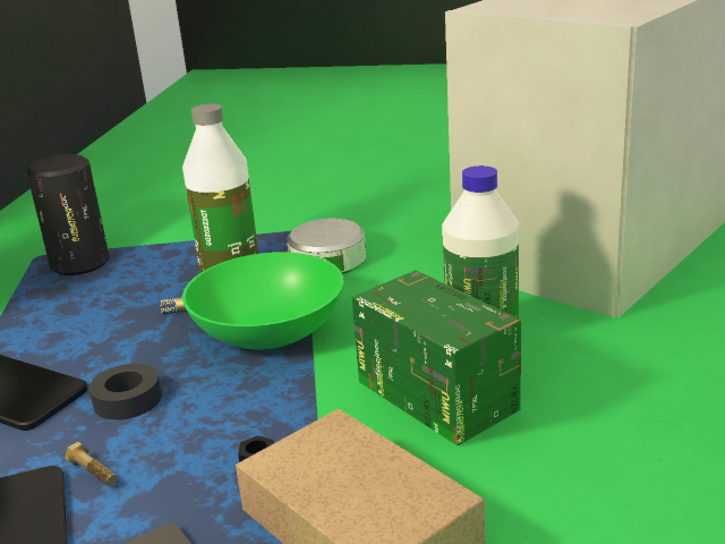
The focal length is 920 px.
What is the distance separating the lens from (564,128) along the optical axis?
2.681ft

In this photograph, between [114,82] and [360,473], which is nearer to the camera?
[360,473]

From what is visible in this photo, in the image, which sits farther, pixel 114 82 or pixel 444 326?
pixel 114 82

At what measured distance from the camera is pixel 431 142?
1362 millimetres

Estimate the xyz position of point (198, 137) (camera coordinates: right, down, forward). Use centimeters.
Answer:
(-16.1, -13.2, 90.8)

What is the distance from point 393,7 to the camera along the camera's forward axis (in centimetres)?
175.6

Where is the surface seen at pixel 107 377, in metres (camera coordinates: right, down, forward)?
(-0.219, 0.091, 0.791)

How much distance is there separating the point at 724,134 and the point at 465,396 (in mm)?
476

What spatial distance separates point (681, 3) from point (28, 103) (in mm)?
1084

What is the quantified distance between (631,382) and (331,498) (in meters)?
0.300

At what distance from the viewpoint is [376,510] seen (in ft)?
1.908

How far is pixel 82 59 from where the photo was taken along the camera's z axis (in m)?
1.682

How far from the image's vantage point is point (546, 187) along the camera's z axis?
85.3cm

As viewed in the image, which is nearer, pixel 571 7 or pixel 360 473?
pixel 360 473

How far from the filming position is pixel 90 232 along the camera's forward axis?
1016mm

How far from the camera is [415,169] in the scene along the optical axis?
4.138 feet

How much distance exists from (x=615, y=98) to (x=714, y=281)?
0.248 meters
